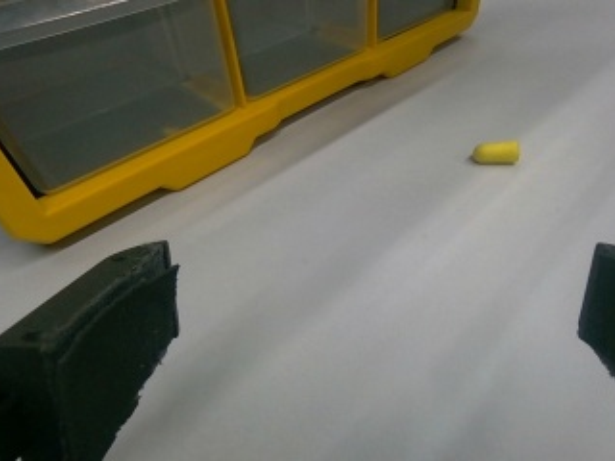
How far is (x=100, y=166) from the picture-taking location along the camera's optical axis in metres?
0.22

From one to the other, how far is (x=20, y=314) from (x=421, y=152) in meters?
0.22

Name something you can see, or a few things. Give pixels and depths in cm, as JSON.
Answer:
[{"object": "earplug", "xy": [494, 152], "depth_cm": 23.1}]

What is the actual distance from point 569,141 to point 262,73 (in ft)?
0.64

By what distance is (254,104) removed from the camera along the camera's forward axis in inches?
10.21

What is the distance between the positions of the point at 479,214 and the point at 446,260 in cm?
3.9

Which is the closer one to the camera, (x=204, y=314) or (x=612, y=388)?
(x=612, y=388)

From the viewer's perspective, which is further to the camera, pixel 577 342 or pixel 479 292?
pixel 479 292

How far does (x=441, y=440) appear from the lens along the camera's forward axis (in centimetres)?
13.6

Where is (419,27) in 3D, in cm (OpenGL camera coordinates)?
(9.4, 16.9, -34.0)

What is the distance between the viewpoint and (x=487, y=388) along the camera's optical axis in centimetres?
14.6

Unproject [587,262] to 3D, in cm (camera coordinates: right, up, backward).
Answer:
(12.8, -1.5, -18.1)

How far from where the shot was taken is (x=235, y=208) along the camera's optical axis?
0.762 feet

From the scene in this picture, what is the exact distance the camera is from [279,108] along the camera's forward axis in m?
0.27

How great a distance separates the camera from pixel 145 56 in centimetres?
20.4

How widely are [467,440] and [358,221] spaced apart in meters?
0.11

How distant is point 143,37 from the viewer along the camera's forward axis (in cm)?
20.0

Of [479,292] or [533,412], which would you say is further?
[479,292]
